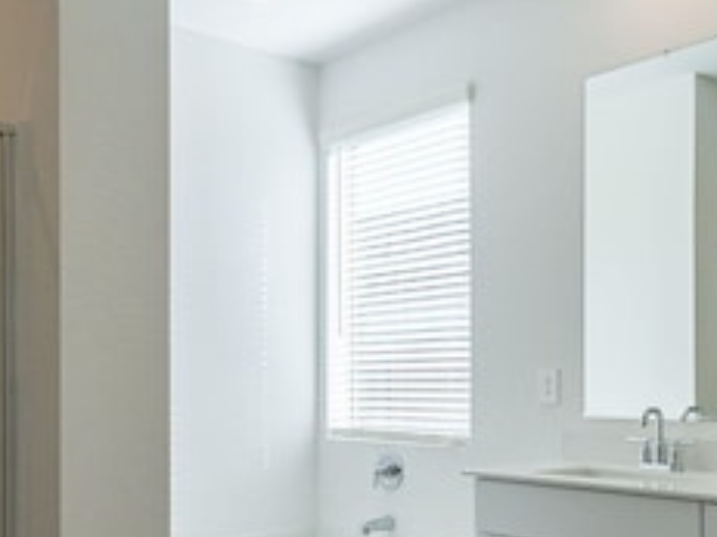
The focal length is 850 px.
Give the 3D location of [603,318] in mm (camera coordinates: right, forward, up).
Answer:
(811, 2945, -185)

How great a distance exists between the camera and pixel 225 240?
12.2 ft

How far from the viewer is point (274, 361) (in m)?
3.82

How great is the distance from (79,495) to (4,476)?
1.24 ft

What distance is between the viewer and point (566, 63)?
3133 mm

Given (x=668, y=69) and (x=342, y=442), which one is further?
(x=342, y=442)

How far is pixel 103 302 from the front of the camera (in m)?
2.23

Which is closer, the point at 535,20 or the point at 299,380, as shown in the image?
the point at 535,20

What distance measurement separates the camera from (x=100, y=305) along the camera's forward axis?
2224 millimetres

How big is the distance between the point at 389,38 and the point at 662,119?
132 cm

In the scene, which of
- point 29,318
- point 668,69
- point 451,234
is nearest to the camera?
point 29,318

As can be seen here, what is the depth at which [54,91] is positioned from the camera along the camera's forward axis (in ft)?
7.38

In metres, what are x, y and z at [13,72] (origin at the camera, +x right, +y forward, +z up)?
(-1.00, 2.48, 0.55)

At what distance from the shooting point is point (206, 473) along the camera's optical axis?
11.6ft

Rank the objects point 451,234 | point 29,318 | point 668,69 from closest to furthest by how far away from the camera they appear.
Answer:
point 29,318 < point 668,69 < point 451,234

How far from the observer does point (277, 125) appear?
155 inches

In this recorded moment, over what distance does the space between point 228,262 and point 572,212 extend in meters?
1.47

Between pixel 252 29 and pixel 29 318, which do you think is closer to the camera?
pixel 29 318

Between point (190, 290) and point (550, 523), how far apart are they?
1829 millimetres

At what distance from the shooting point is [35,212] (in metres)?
2.30

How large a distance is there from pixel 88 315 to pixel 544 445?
5.54 ft

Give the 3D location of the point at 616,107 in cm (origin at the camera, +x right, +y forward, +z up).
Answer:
(84, 300, 51)

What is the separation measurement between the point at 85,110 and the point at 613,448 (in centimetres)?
196
